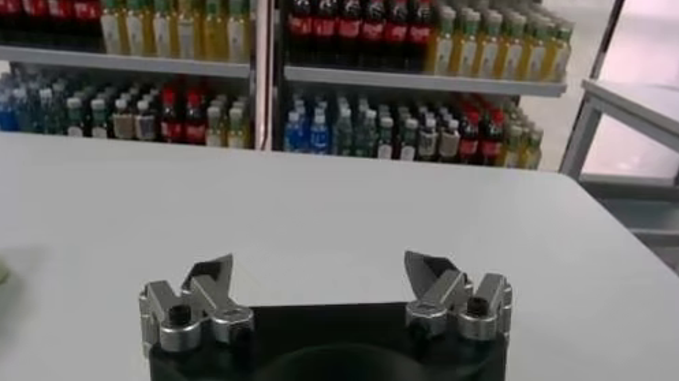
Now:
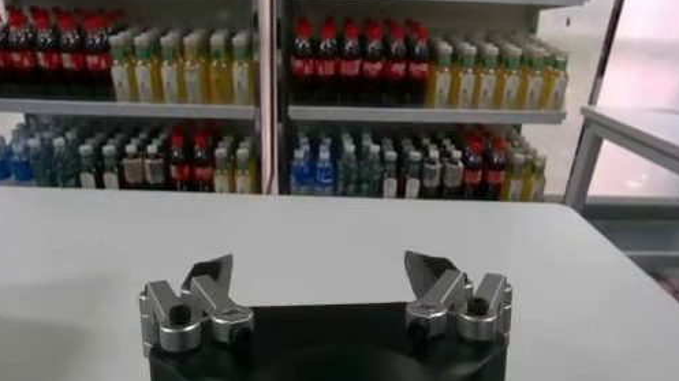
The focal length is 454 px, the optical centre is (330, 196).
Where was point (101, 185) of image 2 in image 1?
[90, 140]
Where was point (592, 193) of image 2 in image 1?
[585, 169]
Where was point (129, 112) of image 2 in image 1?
[119, 65]
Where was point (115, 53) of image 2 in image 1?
[105, 2]
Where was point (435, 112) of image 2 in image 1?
[434, 79]
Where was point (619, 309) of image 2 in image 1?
[613, 279]
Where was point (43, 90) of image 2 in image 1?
[28, 38]
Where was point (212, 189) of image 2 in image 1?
[203, 145]
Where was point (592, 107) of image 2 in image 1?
[593, 80]
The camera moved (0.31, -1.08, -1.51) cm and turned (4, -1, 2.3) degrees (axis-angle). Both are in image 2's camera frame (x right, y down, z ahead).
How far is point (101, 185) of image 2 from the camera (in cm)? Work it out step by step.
Same point in image 1: (90, 140)
Lens distortion: small
Corrected for the turn = (90, 140) rotated by (-4, 1, -2.3) degrees = (100, 182)
Shift in y = 182 - 185 = -3 px, too small to triangulate
Depth by eye ≈ 147.6 cm
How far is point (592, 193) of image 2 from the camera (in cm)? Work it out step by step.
Same point in image 1: (585, 169)
Lens distortion: small
Corrected for the turn = (585, 169) rotated by (-4, 1, -2.3) degrees = (594, 190)
Shift in y = 190 - 193 = -3 px, too small to triangulate
Depth by eye ≈ 224.5 cm
